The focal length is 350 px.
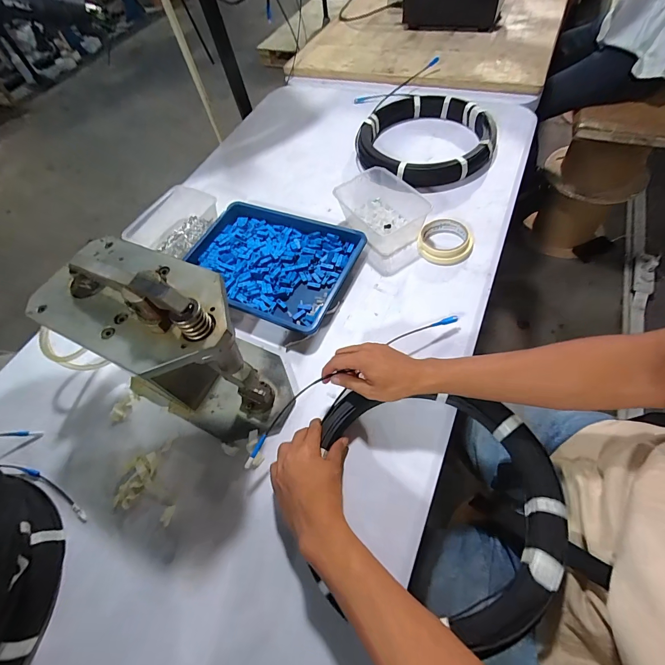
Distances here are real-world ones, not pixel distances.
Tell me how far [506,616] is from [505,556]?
0.115 metres

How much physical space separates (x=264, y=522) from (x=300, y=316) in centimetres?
31.9

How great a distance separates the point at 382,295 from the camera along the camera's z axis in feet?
2.028

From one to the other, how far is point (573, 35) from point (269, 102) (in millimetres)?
1060

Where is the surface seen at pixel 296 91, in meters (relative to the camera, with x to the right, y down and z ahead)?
(-0.105, -0.707, 1.011)

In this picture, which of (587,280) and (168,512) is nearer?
(168,512)

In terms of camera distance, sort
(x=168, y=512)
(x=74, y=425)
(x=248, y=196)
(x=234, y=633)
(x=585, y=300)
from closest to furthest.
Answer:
(x=234, y=633) < (x=168, y=512) < (x=74, y=425) < (x=248, y=196) < (x=585, y=300)

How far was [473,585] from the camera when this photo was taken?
444mm

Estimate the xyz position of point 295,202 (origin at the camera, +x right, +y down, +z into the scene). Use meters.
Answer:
(-0.082, -0.288, 0.766)

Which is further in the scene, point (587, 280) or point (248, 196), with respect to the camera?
point (587, 280)

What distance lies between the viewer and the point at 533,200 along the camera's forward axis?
1426 millimetres

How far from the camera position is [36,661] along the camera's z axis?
0.401 metres

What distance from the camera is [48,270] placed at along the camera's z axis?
6.438ft

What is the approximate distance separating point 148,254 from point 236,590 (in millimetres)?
423

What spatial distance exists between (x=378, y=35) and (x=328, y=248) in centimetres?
91.0

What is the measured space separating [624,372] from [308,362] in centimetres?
39.4

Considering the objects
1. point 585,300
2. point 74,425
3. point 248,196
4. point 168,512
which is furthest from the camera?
point 585,300

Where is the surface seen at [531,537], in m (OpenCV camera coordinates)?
(0.216, 0.223, 0.374)

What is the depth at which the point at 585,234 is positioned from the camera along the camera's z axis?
1426 mm

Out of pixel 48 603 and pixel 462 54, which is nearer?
pixel 48 603

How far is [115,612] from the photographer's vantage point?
416mm

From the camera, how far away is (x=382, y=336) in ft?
1.895

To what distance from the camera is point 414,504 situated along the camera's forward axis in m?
0.436
